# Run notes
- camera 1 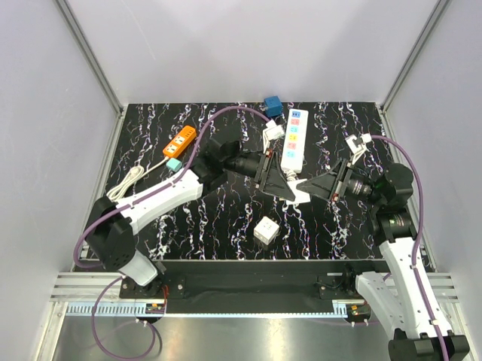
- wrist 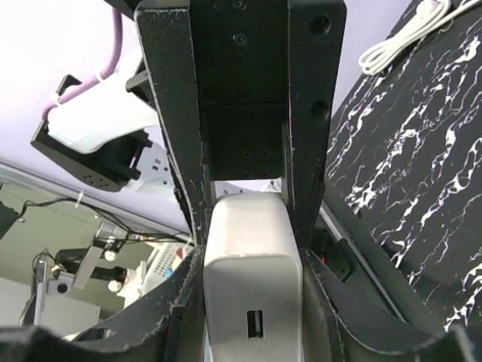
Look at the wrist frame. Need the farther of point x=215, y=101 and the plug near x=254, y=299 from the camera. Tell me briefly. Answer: Point x=215, y=101, by depth.
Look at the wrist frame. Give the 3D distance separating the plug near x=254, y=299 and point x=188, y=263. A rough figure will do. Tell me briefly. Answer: ~2 cm
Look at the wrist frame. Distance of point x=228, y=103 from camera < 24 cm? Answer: Yes.
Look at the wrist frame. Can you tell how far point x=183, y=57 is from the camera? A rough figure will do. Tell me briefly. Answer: Approximately 15 cm.
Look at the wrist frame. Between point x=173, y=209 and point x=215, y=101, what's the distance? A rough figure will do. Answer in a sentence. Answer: The distance is about 77 cm.
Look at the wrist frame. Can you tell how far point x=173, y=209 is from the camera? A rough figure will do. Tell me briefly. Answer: Maybe 94 cm.
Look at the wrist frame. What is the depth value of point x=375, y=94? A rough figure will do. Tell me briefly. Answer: Maybe 73 cm.
